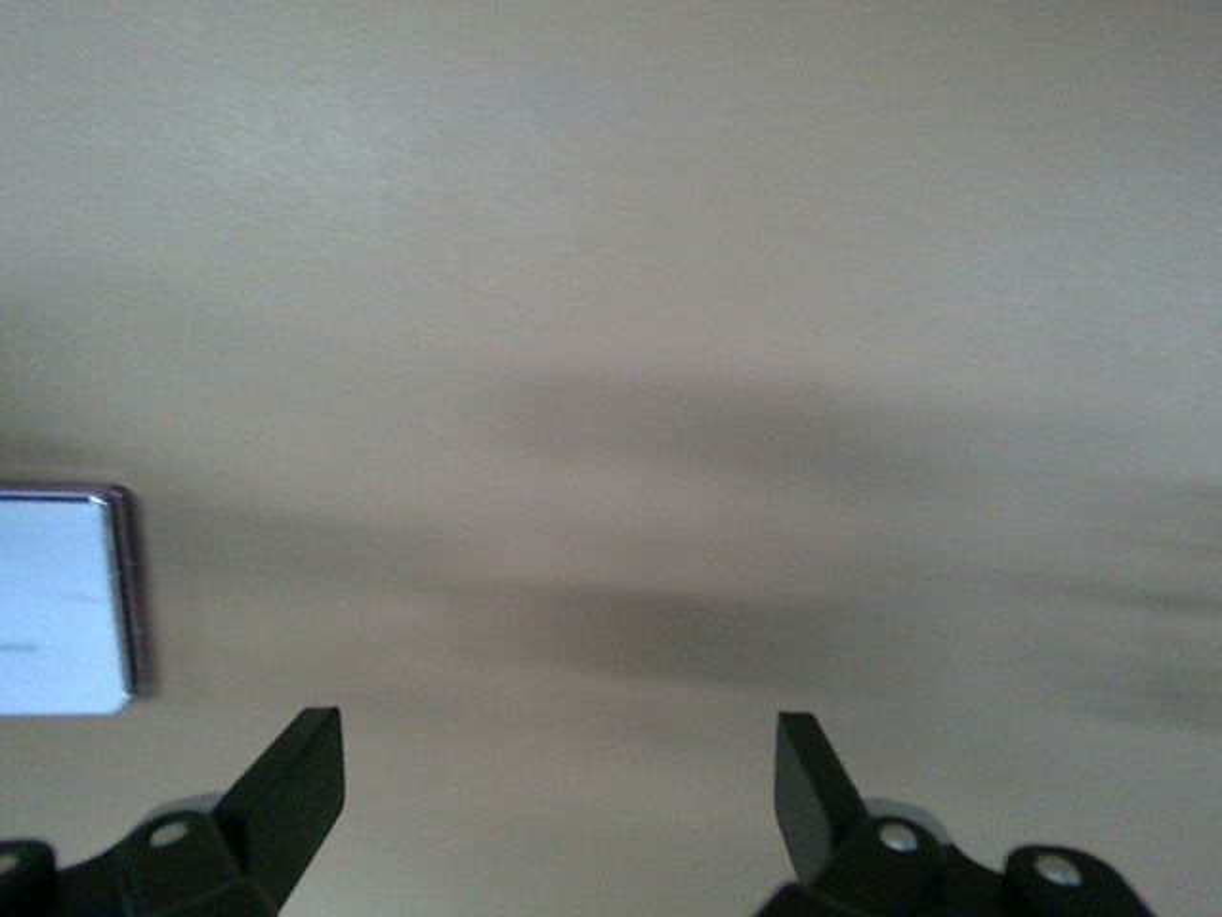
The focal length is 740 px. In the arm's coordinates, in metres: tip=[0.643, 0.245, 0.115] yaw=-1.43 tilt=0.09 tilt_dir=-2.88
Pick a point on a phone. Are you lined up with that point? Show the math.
Phone: pixel (69, 572)
Where the gripper would land: (580, 558)
Error right in the picture ≈ -0.178 m
Error up in the picture ≈ 0.003 m
Picture right, in the arm's axes = (cos(yaw), sin(yaw)) = (cos(-1.43), sin(-1.43)) = (0.140, -0.990)
Picture up, in the arm's axes = (-sin(yaw), cos(yaw)) = (0.990, 0.140)
Move = error right × picture right + error up × picture up = -0.178 × (0.140, -0.990) + 0.003 × (0.990, 0.140) = (-0.022, 0.177) m
Goal = tip + move = (0.643, 0.245) + (-0.022, 0.177) = (0.621, 0.422) m
Length of the move = √((-0.022)² + 0.177²) = 0.178 m
Lined up (within 0.02 m)? 0.178 ≥ 0.02, so no
